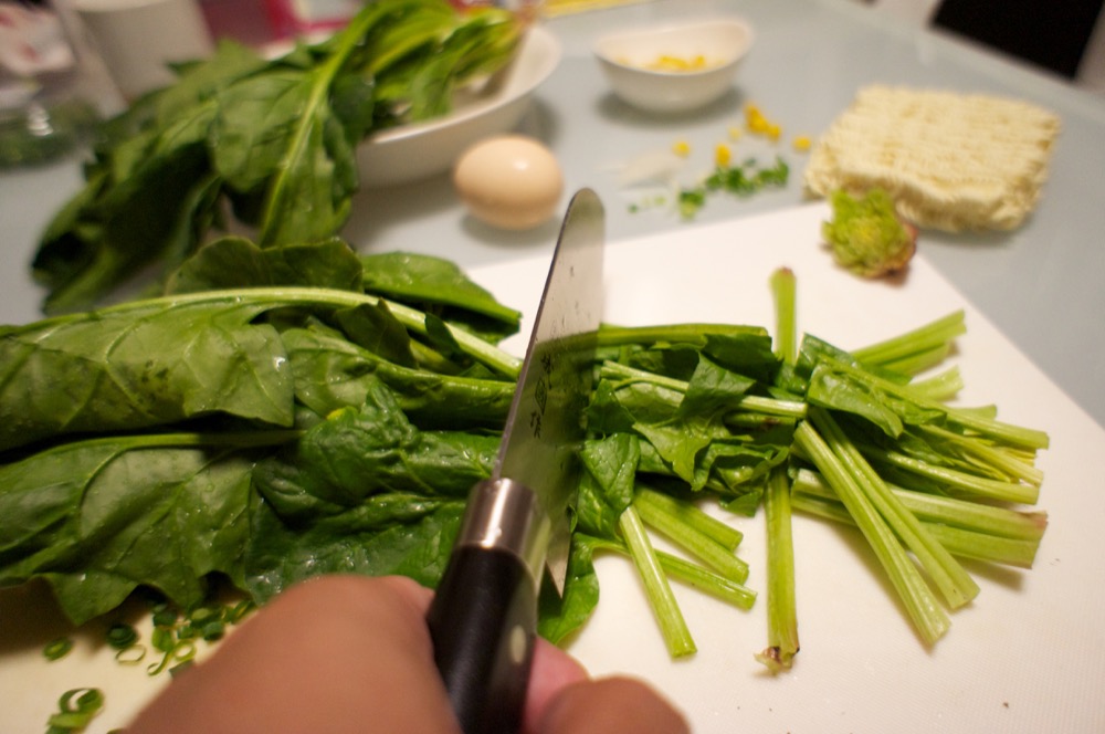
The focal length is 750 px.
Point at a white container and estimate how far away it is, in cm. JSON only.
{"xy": [679, 44], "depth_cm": 50.6}
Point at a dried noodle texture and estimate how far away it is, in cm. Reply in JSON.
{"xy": [939, 155], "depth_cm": 37.1}
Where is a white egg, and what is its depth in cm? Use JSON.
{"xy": [509, 181], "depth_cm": 35.4}
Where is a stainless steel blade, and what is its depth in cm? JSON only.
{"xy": [558, 375], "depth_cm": 23.6}
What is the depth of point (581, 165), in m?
0.45
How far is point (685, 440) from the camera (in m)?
0.25
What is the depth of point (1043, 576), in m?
0.24
